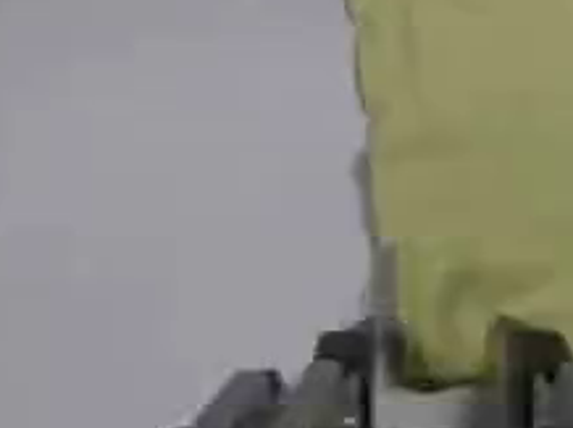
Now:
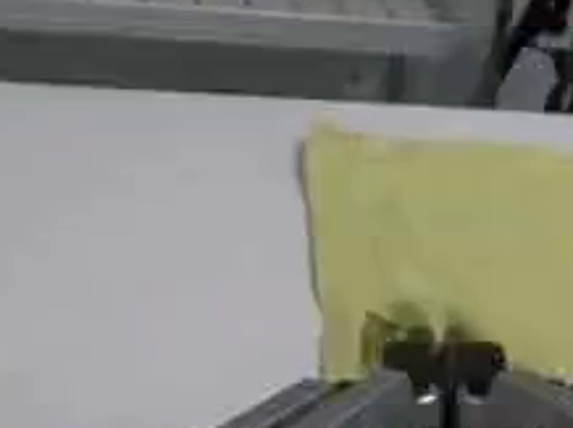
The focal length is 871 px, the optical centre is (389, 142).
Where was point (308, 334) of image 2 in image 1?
[342, 41]
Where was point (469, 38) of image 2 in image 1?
out of view
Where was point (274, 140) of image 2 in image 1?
out of view
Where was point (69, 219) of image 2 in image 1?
out of view
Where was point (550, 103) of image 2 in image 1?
out of view
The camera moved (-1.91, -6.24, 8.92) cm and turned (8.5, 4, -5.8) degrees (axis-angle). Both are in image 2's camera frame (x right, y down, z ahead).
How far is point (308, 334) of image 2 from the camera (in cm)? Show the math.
Same point in image 1: (342, 41)
Lens distortion: small
With the camera's turn undone = (342, 41) rotated by (-8.5, -4, 5.8) degrees = (285, 163)
Disparity in y = 163 - 334 = -171 px
Pixels from centre = 163 - 142 = 21 px
Depth = (focal length × move down - pixels from centre × move ahead) / disparity = (871 × (-6.24) - 21 × 8.92) / (-171) = (-5435.04 - 187.32) / (-171) = -5622.36 / (-171) = 32.9 cm
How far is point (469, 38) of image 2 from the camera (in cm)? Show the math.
Same point in image 1: out of view, so can't triangulate
Depth by eye ≈ 98.2 cm
